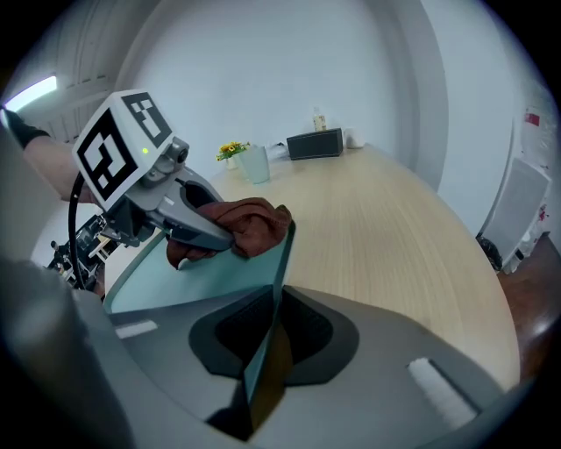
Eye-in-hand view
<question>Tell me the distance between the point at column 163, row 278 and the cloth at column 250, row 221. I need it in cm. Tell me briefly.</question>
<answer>Close to 16.7 centimetres.</answer>
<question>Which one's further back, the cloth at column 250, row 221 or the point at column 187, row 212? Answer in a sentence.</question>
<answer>I think the cloth at column 250, row 221.</answer>
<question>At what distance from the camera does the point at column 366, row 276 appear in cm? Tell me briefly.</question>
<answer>10.4 centimetres from the camera.</answer>
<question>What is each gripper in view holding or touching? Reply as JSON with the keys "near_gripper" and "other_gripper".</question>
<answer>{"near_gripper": "the edge of a light teal, flat object", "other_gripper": "a brown cloth"}</answer>
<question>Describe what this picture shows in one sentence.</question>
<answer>A wrist-camera view shows a gripper at the edge of a light teal, flat object while another gripper with black-and-white markers holds a brown cloth over it, beside a pale wooden table with yellow flowers, a light green container, a black box and a bottle at its far end.</answer>
